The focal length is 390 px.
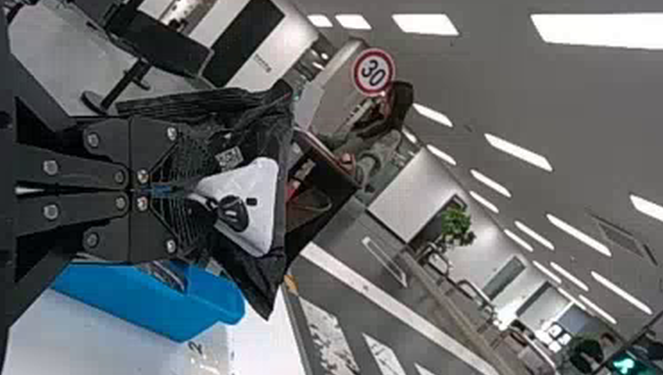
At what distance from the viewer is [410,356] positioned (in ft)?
11.344

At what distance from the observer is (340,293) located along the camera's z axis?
3547 millimetres

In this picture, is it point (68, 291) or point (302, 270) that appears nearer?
point (68, 291)

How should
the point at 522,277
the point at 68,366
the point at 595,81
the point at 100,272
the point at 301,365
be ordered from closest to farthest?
the point at 68,366 < the point at 100,272 < the point at 301,365 < the point at 595,81 < the point at 522,277

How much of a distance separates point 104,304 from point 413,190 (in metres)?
6.477

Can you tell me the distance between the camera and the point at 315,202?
2.105 meters

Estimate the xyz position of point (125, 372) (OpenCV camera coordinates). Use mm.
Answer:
(-190, 172, 361)

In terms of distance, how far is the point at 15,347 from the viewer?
306 mm

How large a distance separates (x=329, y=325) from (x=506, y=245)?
15.823 feet

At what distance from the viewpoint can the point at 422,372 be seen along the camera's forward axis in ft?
10.631

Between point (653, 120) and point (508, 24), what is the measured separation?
51.23 inches

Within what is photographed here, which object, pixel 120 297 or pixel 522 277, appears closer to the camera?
pixel 120 297

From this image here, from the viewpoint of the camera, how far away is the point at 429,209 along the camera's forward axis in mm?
6642

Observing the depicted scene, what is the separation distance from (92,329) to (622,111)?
366.9cm

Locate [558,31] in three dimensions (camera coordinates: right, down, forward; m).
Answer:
(1.565, -1.080, 2.620)

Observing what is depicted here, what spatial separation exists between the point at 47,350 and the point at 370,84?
12.195ft

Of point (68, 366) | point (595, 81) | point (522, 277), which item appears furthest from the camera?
point (522, 277)

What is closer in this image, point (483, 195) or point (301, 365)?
point (301, 365)

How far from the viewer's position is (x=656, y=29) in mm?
2041

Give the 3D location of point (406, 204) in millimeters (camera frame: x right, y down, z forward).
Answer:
(1289, 291, 6639)

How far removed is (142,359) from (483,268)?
685.3cm

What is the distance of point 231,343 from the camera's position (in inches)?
20.13

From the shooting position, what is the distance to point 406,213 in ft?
21.757
